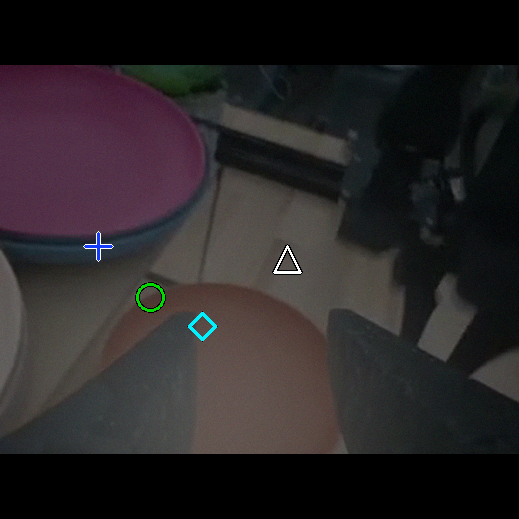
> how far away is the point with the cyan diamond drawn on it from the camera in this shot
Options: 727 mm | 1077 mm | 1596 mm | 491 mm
491 mm
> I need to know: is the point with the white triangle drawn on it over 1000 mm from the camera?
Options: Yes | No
No
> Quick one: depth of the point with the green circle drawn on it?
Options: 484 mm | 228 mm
484 mm
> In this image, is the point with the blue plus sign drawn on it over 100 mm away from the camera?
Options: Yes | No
Yes
